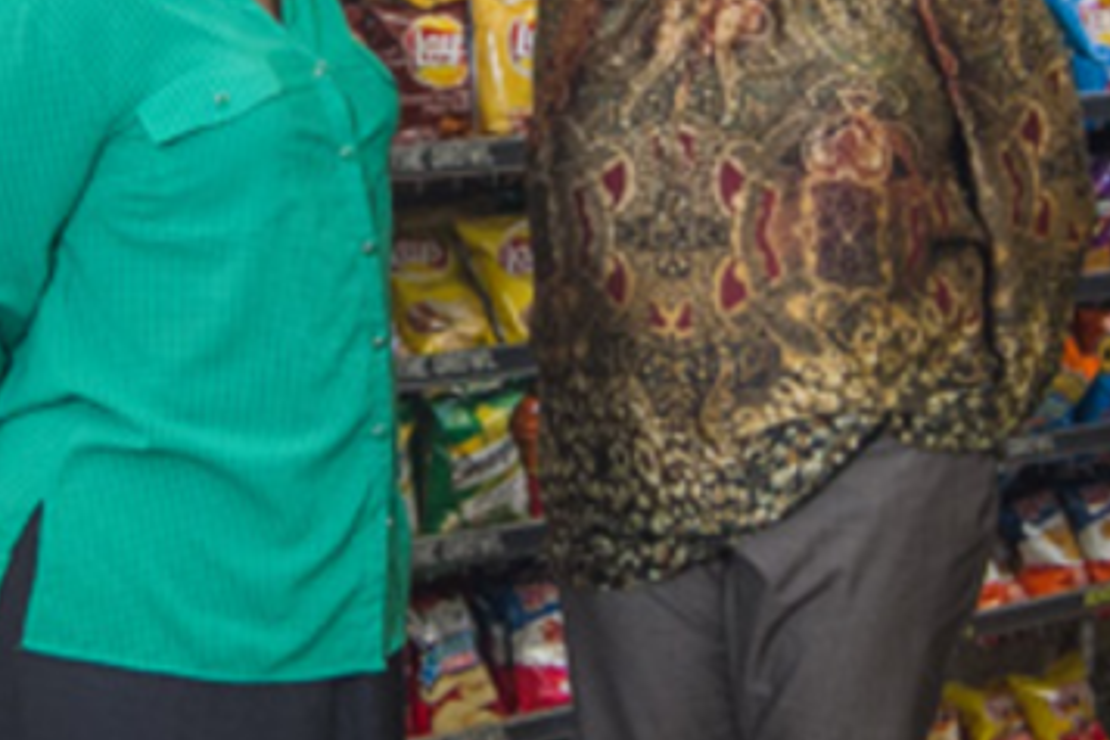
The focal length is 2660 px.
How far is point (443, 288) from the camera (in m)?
4.27
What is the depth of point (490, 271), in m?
4.32
